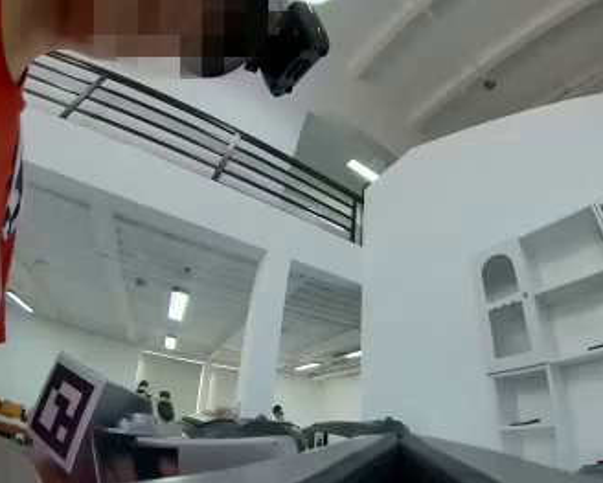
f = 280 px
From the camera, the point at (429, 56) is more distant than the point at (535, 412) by 2.75m.
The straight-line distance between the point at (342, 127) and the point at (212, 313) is 3.14m.
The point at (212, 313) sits 4.11m from the camera.
